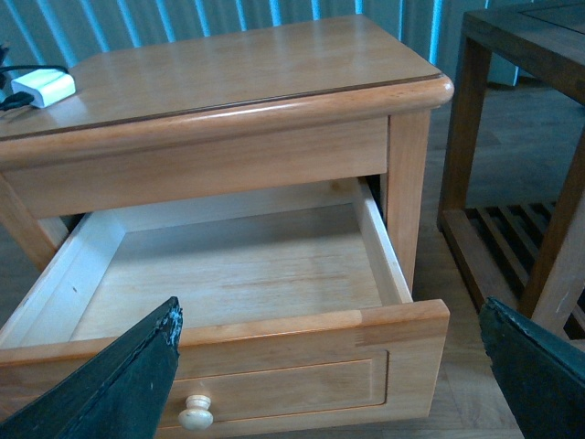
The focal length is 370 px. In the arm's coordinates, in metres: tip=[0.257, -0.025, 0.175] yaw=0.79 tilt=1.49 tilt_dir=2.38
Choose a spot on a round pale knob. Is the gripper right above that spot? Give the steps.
Round pale knob: pixel (196, 413)
Spot straight below the gripper: below the picture
Offset right in the picture: about -0.106 m
Offset up in the picture: about 0.066 m
Picture right, in the arm's axes = (cos(yaw), sin(yaw)) = (cos(0.79), sin(0.79)) = (0.704, 0.710)
Picture up, in the arm's axes = (-sin(yaw), cos(yaw)) = (-0.710, 0.704)
Move = offset right * picture right + offset up * picture up = -0.106 * (0.704, 0.710) + 0.066 * (-0.710, 0.704) = (-0.121, -0.029) m
New position = tip + move = (0.257, -0.025) + (-0.121, -0.029) = (0.136, -0.054) m
Length of the move = sqrt((-0.121)^2 + (-0.029)^2) = 0.124 m
Lined up (within 0.02 m)? 0.124 >= 0.02, so no
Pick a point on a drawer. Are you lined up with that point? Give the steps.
Drawer: pixel (228, 273)
Spot straight below the gripper: below the picture
Offset right in the picture: about -0.120 m
Offset up in the picture: about 0.252 m
Picture right, in the arm's axes = (cos(yaw), sin(yaw)) = (cos(0.79), sin(0.79)) = (0.704, 0.710)
Picture up, in the arm's axes = (-sin(yaw), cos(yaw)) = (-0.710, 0.704)
Move = offset right * picture right + offset up * picture up = -0.120 * (0.704, 0.710) + 0.252 * (-0.710, 0.704) = (-0.263, 0.092) m
New position = tip + move = (0.257, -0.025) + (-0.263, 0.092) = (-0.006, 0.067) m
Length of the move = sqrt((-0.263)^2 + 0.092^2) = 0.279 m
Lined up (within 0.02 m)? 0.279 >= 0.02, so no
